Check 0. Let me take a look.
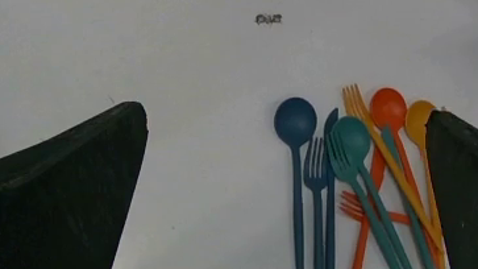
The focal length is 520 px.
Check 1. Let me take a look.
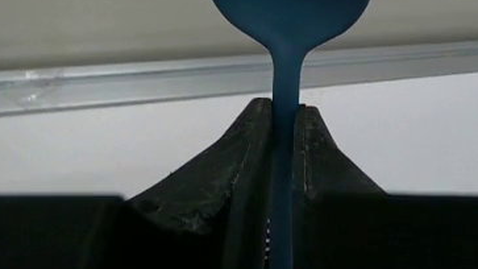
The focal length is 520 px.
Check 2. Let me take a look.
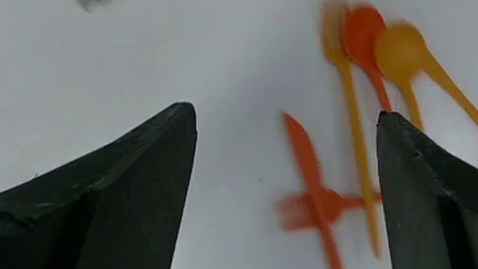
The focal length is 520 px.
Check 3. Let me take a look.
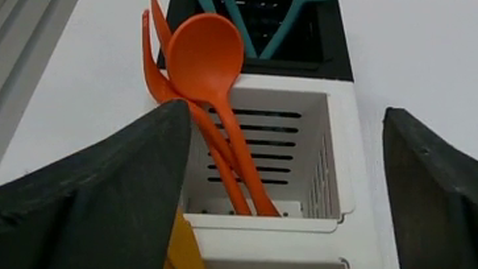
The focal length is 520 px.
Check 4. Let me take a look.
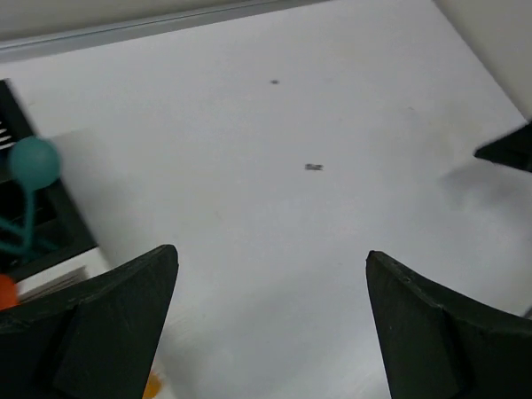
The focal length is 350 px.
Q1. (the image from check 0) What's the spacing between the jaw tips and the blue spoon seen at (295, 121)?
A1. Distance is 333 millimeters.

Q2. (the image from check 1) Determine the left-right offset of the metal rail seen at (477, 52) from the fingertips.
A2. Close to 179 millimeters to the right.

